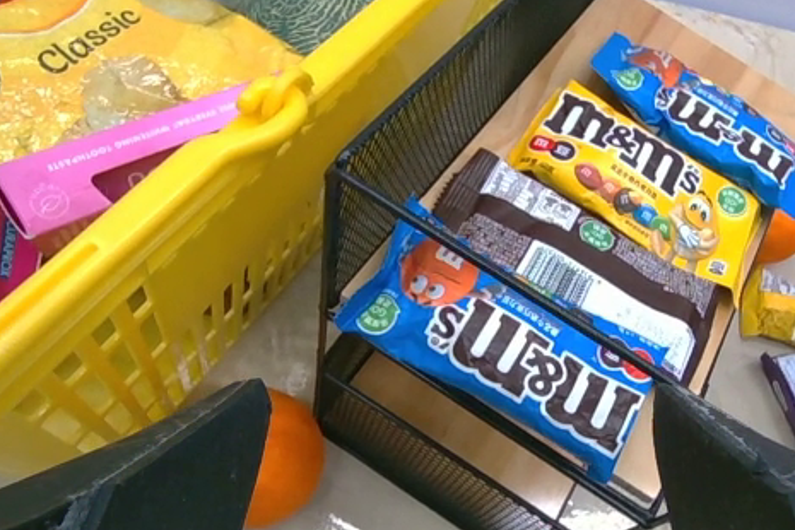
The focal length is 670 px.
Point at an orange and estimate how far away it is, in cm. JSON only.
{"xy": [291, 464], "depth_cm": 33.6}
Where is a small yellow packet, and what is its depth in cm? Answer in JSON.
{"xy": [782, 312], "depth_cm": 52.3}
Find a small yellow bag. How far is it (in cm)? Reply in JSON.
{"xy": [67, 41], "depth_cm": 31.3}
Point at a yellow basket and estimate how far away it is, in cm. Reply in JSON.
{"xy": [207, 204], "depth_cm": 19.8}
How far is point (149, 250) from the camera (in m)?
0.181
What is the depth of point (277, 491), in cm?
33.2
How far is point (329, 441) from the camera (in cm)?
40.2
